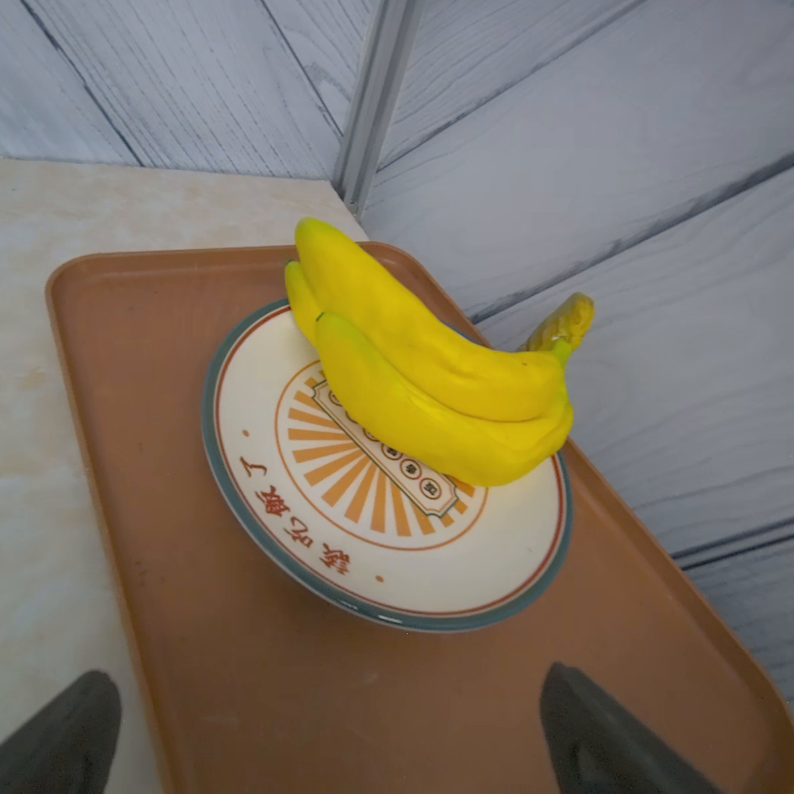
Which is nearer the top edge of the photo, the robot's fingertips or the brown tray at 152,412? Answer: The brown tray at 152,412.
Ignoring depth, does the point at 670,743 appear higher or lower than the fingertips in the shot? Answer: Lower.
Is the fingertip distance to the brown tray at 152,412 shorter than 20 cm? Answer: Yes.
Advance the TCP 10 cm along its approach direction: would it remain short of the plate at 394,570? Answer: No.
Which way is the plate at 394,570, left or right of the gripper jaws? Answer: Right.
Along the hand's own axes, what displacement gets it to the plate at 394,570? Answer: Right 2.5 cm; down 5.6 cm; forward 8.2 cm.
